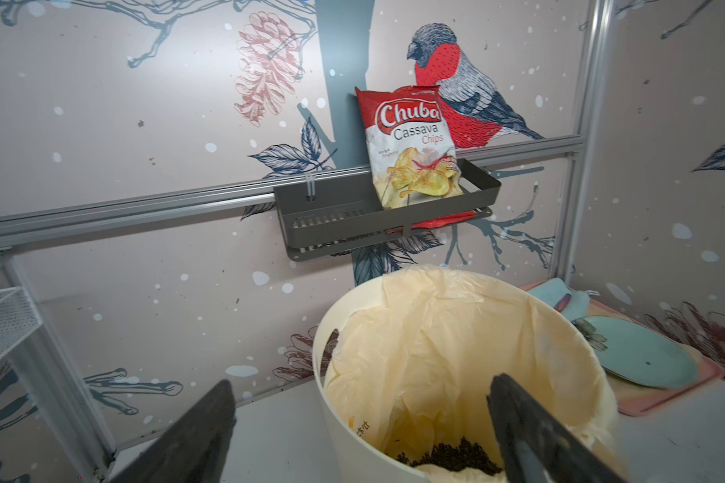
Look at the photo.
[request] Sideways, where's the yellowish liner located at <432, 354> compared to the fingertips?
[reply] 11.4 centimetres right.
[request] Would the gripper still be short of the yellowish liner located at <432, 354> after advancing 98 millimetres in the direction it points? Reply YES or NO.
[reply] YES.
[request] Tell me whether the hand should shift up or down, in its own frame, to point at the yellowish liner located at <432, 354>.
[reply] Down.
